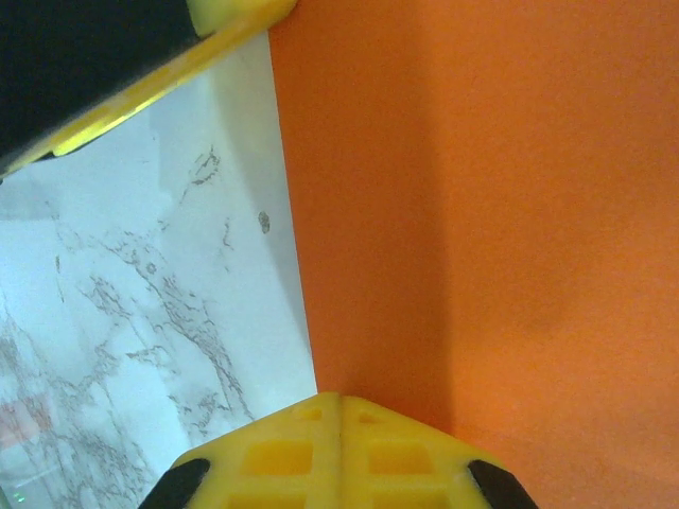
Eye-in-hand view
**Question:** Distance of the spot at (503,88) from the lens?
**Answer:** 0.061 m

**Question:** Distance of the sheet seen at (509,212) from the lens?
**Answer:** 0.064 m

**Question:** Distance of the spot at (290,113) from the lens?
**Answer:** 0.090 m

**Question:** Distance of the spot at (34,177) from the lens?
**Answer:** 0.188 m

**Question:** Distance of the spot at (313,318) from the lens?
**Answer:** 0.095 m

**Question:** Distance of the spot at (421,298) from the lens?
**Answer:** 0.076 m

